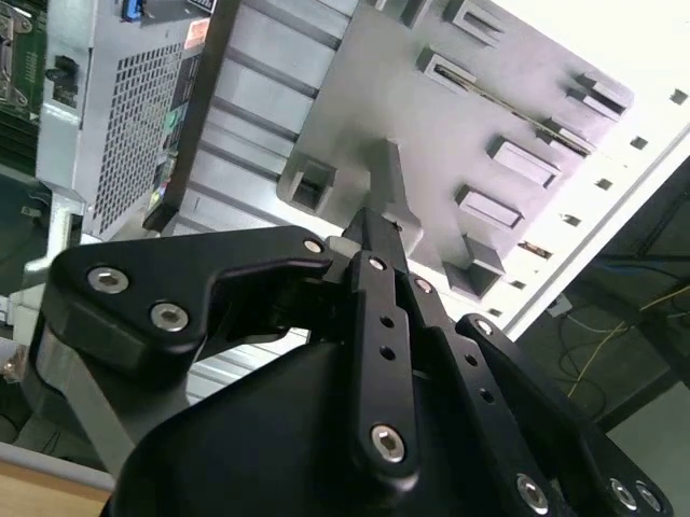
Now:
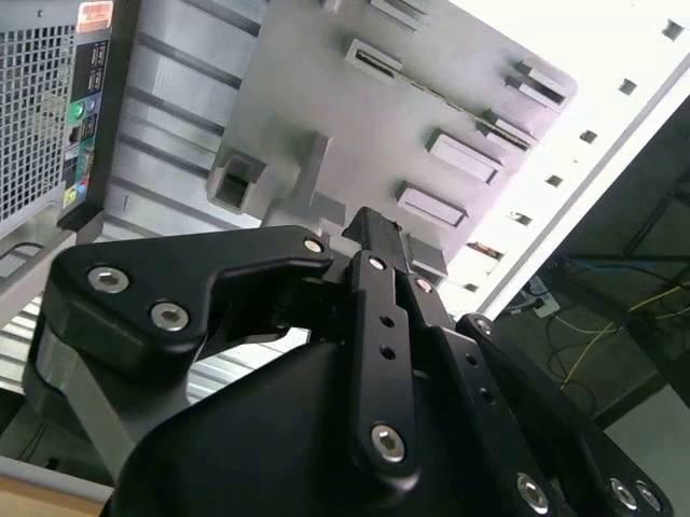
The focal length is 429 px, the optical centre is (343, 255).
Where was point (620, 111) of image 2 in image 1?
[672, 120]
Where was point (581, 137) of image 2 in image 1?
[632, 143]
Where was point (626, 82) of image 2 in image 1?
[677, 92]
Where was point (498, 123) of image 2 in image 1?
[562, 131]
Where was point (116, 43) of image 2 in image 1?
[207, 57]
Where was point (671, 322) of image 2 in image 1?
[681, 321]
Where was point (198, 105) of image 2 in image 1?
[276, 113]
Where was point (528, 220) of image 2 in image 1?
[578, 221]
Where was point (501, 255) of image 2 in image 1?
[550, 255]
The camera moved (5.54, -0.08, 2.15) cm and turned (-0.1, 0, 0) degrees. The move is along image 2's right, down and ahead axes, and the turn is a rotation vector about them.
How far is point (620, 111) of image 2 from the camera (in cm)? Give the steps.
Match in image 1: (672, 120)
Lens distortion: small
With the camera's turn undone = (672, 120) rotated by (0.1, 0, 0) degrees = (672, 119)
Parallax in x = 672 - 620 = 52 px
Pixels from centre = 672 - 343 = 329 px
Depth = (focal length * move right - pixels from centre * move ahead) / parallax = (429 * 5.54 - 329 * 2.15) / 52 = (2376.66 - 707.35) / 52 = 1669.31 / 52 = 32.1 cm
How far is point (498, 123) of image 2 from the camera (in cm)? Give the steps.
Match in image 1: (562, 131)
Lens distortion: small
With the camera's turn undone = (562, 131) rotated by (0.1, 0, 0) degrees = (562, 130)
Parallax in x = 562 - 498 = 64 px
Pixels from centre = 562 - 343 = 219 px
Depth = (focal length * move right - pixels from centre * move ahead) / parallax = (429 * 5.54 - 219 * 2.15) / 64 = (2376.66 - 470.85) / 64 = 1905.81 / 64 = 29.8 cm
